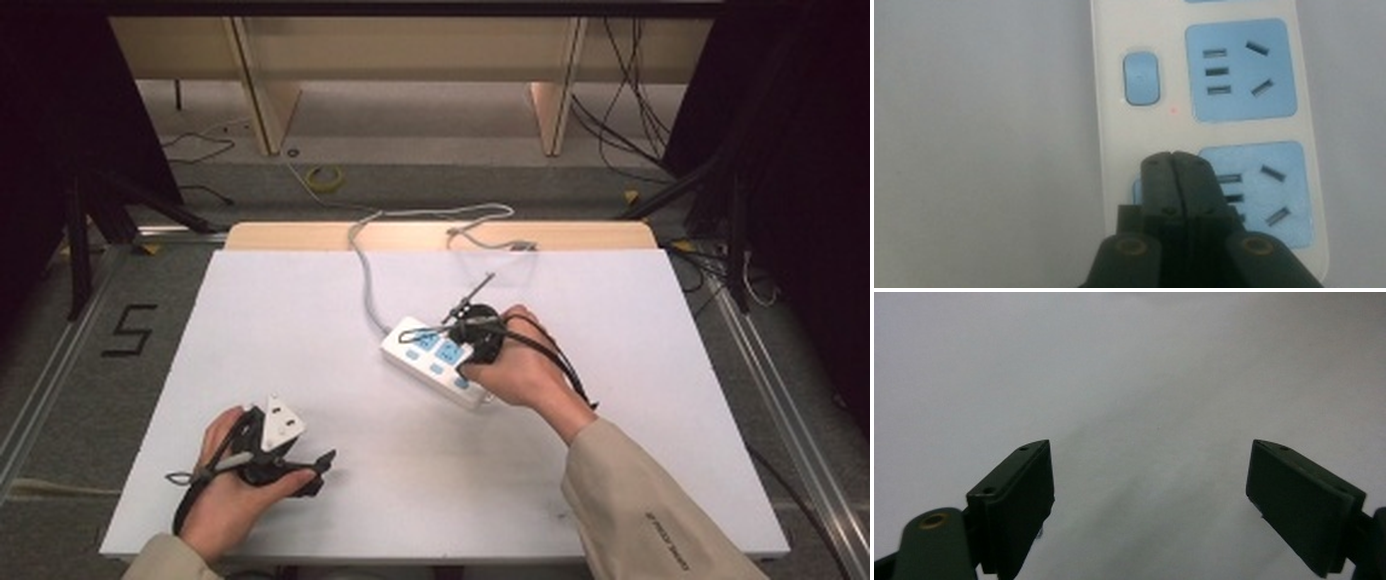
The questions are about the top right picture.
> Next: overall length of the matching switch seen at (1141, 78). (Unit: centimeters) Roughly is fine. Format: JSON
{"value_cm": 2}
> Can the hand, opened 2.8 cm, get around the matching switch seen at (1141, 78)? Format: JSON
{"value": true}
